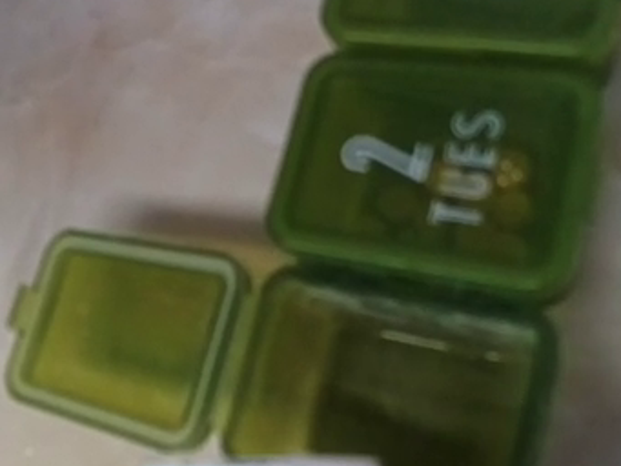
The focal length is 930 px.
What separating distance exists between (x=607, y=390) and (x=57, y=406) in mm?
80

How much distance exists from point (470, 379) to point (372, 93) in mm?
39

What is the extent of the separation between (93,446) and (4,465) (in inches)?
0.79

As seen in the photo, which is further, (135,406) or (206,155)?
(206,155)

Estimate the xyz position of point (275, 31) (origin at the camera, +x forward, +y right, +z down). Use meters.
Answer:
(0.159, -0.006, -0.035)

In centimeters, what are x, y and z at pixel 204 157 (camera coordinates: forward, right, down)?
(15.8, -1.8, -1.3)

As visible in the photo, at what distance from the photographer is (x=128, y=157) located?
165mm

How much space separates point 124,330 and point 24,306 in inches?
0.79

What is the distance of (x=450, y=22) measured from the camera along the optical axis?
4.64 inches

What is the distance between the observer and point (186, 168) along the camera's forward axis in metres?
0.16

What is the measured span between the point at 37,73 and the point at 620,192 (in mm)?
115

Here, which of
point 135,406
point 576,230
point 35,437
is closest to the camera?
point 576,230

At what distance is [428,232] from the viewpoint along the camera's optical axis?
0.366 ft

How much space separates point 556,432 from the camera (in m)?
0.12

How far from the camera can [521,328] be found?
10.8cm

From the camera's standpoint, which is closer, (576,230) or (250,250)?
(576,230)

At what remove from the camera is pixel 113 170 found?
16.6 cm

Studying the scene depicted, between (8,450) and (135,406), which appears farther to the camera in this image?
(8,450)

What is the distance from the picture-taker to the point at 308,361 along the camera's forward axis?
0.416ft

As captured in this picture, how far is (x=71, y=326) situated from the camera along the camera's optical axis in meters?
0.14

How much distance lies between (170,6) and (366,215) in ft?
0.25

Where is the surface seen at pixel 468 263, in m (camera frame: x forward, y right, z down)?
(0.109, 0.019, 0.004)

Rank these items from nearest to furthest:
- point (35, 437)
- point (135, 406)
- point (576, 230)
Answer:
point (576, 230) < point (135, 406) < point (35, 437)
